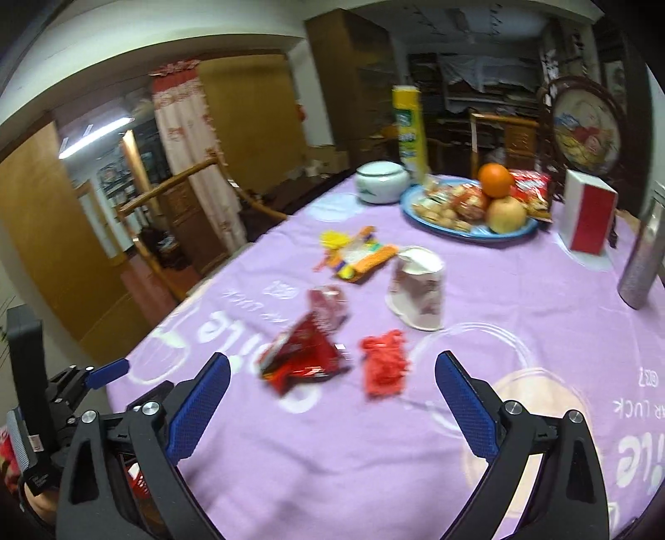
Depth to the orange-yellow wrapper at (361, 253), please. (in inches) Approximately 16.7 inches.
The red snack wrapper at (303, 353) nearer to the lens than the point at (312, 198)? Yep.
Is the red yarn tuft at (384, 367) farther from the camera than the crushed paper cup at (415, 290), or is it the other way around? The crushed paper cup.
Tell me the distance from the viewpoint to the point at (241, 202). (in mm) Approximately 1894 millimeters.
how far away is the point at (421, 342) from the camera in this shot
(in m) Approximately 0.282 meters.
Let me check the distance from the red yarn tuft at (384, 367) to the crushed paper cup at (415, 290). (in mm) Approximately 102 millimeters.
